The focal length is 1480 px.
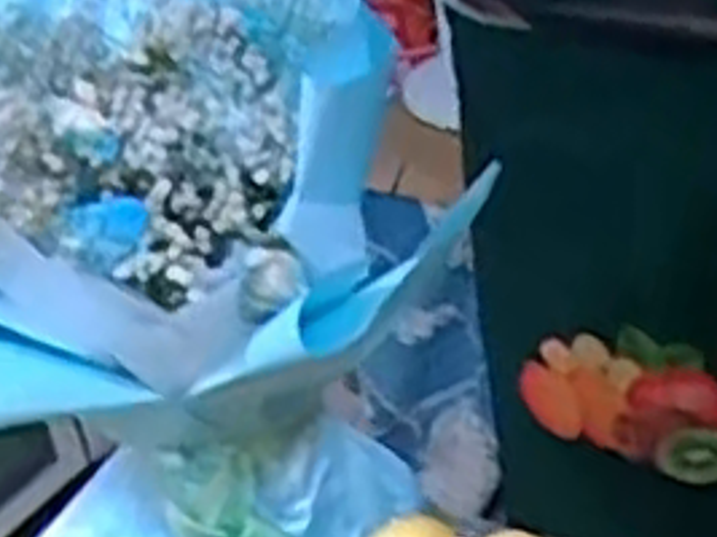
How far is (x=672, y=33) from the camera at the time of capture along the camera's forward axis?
1481 mm

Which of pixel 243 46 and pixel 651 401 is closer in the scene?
pixel 243 46

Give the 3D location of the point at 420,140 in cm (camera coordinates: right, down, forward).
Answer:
(8.6, -17.7, 206.1)

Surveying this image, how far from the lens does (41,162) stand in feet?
2.661

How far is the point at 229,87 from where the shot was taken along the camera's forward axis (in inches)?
32.63

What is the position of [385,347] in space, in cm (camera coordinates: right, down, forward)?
(4.2, 12.0, 225.7)

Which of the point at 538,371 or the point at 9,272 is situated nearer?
the point at 9,272

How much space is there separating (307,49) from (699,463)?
1.032 m

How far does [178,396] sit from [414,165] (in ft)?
4.123

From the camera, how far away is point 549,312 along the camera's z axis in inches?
69.14

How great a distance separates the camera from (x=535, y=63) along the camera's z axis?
159.7 cm

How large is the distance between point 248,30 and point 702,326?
3.054ft

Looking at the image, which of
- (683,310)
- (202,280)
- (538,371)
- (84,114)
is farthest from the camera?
(538,371)

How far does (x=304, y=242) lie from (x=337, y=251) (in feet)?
0.063

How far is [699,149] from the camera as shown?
5.052ft

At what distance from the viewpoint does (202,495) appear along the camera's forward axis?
0.885m

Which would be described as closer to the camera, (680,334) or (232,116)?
(232,116)

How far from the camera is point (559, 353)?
1792 millimetres

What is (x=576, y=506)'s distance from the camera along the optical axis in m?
1.959

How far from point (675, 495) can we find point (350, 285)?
1.137 m

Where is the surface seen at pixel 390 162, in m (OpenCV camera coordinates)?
(0.046, -0.149, 2.092)

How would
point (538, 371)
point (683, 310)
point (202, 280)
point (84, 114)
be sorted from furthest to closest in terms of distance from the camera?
point (538, 371)
point (683, 310)
point (84, 114)
point (202, 280)

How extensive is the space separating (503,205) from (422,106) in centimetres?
71.7
